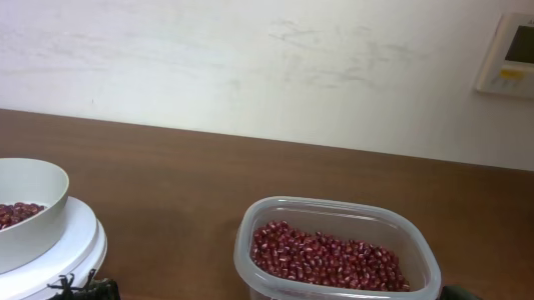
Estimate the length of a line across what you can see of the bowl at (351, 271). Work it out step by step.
Physical size ≈ 15.5 cm
Endpoints: (234, 258), (439, 281)
Apparent size = √((439 − 234)² + (281 − 258)²) = 206 px
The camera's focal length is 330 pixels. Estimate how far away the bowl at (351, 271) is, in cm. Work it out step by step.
Depth = focal length × physical size ÷ apparent size = 330 × 15.5 ÷ 206 = 24.8 cm
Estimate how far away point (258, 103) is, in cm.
59.4
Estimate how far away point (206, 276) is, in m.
0.317
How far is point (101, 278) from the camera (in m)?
0.299
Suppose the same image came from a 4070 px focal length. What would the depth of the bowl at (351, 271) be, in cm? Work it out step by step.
Depth = focal length × physical size ÷ apparent size = 4070 × 15.5 ÷ 206 = 306.2 cm
